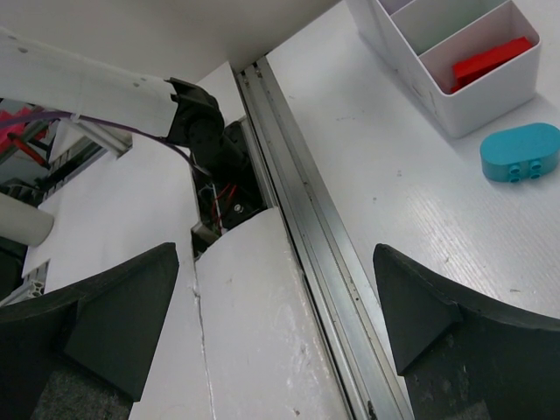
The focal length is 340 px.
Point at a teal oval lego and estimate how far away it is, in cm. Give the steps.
Location: (518, 153)
Edges: (517, 128), (526, 178)
Apparent size = √((526 − 517)² + (178 − 128)²) = 51 px
True size ≈ 4.7 cm
Distance = focal length × true size / apparent size = 340 × 4.7 / 51 = 31.3 cm
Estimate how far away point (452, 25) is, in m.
0.363
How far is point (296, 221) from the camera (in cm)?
43.7
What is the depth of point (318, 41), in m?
0.587
